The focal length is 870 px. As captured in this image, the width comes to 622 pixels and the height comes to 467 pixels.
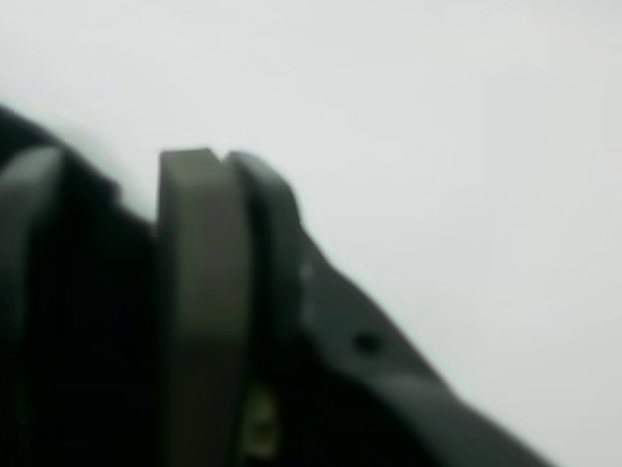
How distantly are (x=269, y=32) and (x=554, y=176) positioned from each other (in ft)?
0.153

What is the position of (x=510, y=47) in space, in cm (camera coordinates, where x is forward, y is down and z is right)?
(13.5, -2.7, 2.8)

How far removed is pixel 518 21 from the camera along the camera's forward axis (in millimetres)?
135

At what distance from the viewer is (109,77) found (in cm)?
13.6

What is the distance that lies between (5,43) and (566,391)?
0.331ft

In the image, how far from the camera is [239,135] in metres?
0.135

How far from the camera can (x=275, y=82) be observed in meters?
0.136

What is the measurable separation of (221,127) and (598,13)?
0.056m

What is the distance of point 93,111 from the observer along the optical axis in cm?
13.6

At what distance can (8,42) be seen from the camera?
0.135 metres

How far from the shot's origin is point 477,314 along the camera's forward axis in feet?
0.444

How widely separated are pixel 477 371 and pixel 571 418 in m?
0.014

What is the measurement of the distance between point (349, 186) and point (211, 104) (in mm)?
25

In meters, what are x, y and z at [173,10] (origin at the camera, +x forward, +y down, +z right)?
(0.136, -0.035, -0.022)

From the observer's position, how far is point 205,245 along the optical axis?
9.1 centimetres

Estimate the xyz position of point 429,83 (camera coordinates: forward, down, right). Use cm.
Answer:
(13.5, -2.2, 1.6)

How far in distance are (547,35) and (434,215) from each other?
3.0 centimetres

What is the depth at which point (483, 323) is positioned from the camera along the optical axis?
0.135 m
